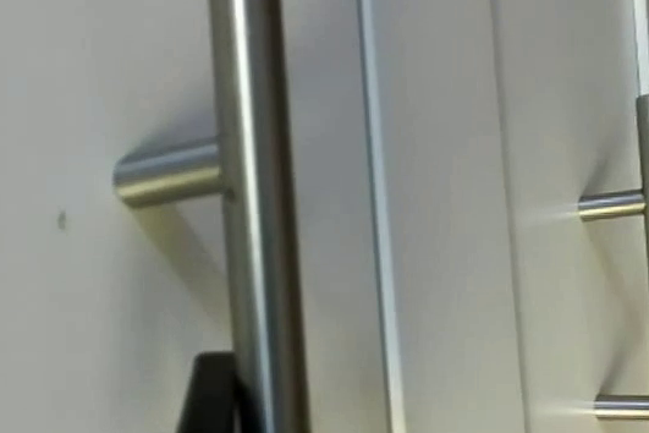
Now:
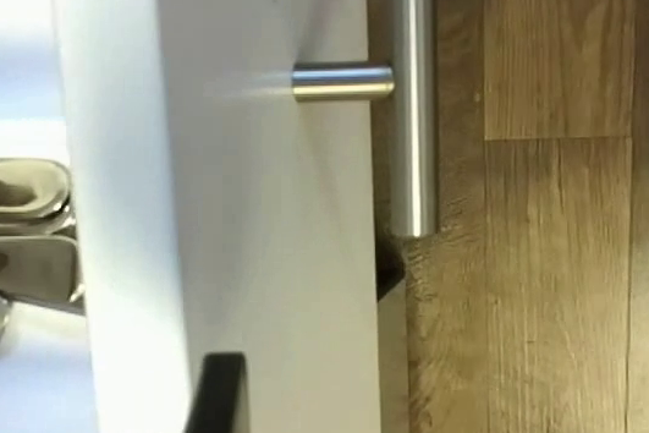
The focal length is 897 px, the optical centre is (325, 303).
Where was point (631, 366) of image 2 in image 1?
out of view
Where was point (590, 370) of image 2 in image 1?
out of view
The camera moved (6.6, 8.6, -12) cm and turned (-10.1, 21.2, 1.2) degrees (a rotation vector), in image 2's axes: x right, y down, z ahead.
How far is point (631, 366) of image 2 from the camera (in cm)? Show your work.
In image 1: out of view, so can't triangulate
Estimated depth ≈ 99.1 cm
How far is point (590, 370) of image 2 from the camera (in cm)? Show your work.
In image 1: out of view, so can't triangulate
Estimated depth ≈ 100.5 cm
